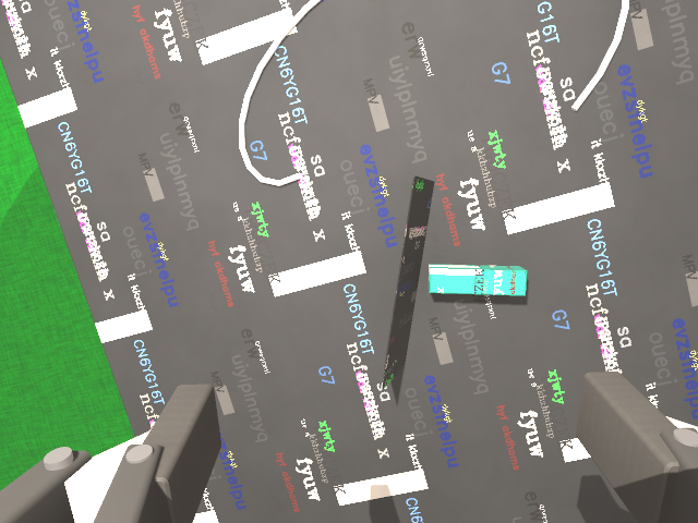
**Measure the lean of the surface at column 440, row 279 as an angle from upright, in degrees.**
roughly 90 deg

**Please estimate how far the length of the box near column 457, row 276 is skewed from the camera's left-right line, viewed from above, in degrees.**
roughly 0 deg

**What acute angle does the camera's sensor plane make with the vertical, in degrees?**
roughly 80 deg

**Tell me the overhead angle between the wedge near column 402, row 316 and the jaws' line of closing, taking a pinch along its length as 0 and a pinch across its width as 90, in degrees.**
roughly 80 deg

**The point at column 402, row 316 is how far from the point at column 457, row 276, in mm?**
roughly 43 mm

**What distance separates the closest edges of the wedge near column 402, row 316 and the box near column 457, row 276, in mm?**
roughly 5 mm

